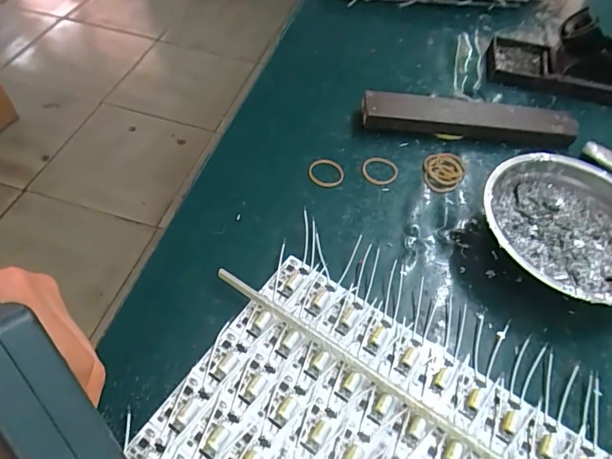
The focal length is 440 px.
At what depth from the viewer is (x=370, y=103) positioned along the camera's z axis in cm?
39.4

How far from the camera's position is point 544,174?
0.35m

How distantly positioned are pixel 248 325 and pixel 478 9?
49.6 centimetres

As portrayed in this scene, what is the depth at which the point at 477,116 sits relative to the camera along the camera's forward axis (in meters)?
0.41

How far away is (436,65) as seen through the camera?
46.8 cm

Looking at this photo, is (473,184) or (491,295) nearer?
(491,295)

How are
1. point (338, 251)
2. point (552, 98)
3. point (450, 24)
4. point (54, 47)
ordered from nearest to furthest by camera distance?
1. point (338, 251)
2. point (552, 98)
3. point (450, 24)
4. point (54, 47)

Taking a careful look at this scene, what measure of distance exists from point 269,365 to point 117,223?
103.7 cm

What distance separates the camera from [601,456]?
0.26 metres

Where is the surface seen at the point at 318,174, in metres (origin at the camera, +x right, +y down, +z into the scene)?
(0.011, -0.046, 0.369)

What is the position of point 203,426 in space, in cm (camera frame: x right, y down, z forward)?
(-5.8, 11.2, 25.1)

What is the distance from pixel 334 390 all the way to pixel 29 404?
0.561 ft

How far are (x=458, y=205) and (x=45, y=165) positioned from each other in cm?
127.1

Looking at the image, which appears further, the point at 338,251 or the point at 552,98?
the point at 552,98

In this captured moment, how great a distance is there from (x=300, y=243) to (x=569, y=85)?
35.0 centimetres

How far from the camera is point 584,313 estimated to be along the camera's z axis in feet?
1.03

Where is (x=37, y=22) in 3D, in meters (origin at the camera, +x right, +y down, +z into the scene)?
(-1.010, -0.781, 1.665)

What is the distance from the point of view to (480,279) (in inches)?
12.81

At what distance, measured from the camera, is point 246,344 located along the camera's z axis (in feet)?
0.93

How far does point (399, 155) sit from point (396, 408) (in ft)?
0.70

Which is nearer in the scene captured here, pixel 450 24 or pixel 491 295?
pixel 491 295

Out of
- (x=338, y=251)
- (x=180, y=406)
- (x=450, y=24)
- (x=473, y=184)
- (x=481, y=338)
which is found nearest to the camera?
(x=180, y=406)

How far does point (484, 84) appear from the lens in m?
0.46
